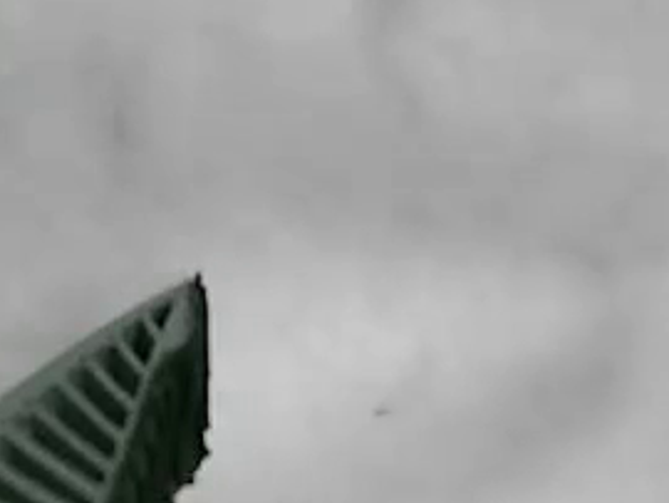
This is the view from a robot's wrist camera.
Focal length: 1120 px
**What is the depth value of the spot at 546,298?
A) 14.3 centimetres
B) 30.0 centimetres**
A) 14.3 centimetres

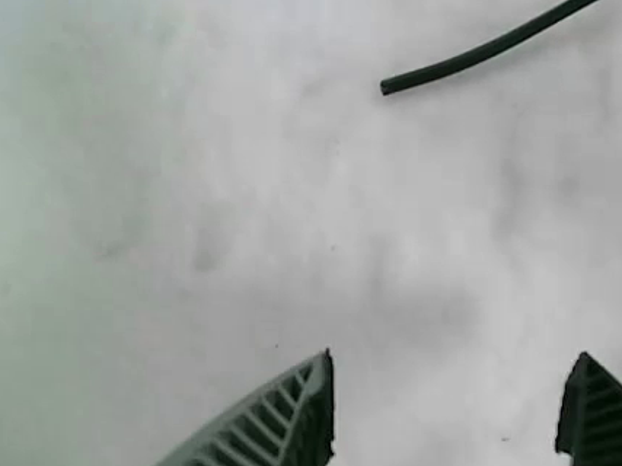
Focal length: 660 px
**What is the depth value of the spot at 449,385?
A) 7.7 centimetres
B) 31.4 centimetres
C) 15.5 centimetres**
C) 15.5 centimetres

